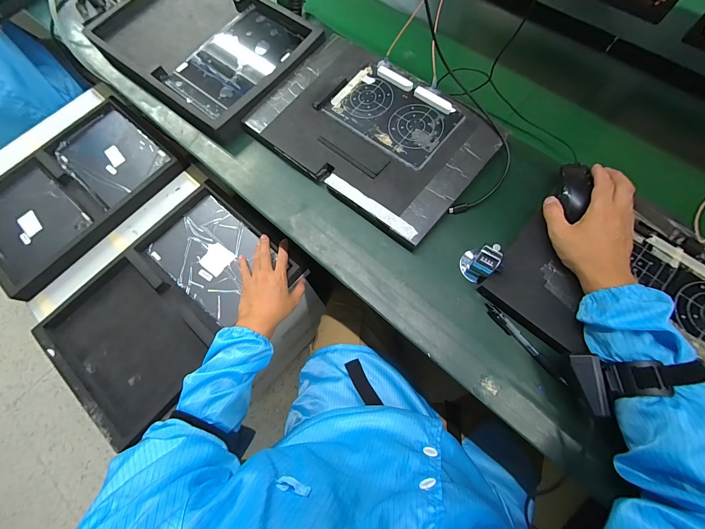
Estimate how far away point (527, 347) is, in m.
0.412
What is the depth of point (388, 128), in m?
0.508
